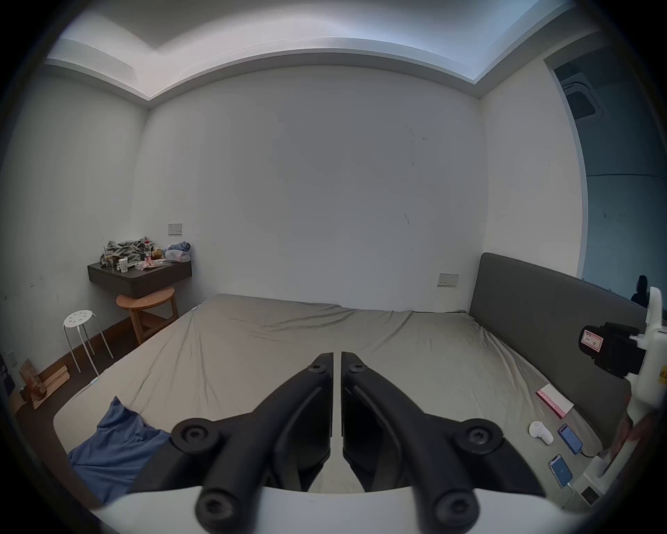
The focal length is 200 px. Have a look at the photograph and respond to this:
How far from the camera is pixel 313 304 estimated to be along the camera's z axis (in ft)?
4.53

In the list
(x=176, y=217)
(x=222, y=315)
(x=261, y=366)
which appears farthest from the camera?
(x=176, y=217)

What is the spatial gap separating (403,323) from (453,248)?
2.198 ft

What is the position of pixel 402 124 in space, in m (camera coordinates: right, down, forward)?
(0.485, -1.018, 1.114)

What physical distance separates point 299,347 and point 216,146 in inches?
60.94

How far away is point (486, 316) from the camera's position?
110.6cm

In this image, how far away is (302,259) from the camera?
4.391 ft

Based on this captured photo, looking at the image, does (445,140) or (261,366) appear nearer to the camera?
(261,366)

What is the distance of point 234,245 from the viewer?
1.33 metres

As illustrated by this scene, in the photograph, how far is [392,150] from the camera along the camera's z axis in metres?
1.16

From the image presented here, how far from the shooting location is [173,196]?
1.25 metres

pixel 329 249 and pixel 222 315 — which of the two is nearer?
pixel 222 315

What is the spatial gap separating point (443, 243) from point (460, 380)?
948 millimetres

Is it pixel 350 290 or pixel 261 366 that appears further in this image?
pixel 350 290

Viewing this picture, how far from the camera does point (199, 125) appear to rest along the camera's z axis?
1125 mm

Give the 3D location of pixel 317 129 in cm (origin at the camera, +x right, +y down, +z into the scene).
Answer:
(-11.4, -95.8, 114.9)

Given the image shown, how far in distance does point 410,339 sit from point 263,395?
79.8 cm

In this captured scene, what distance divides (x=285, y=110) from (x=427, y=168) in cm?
110.7

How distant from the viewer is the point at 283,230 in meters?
1.30

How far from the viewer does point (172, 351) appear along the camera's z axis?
2.138ft

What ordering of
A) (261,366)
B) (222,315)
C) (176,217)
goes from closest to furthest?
(261,366), (222,315), (176,217)

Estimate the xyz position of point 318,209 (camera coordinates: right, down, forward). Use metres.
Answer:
(-0.102, -0.388, 1.266)

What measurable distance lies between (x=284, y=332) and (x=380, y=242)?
2.722 feet
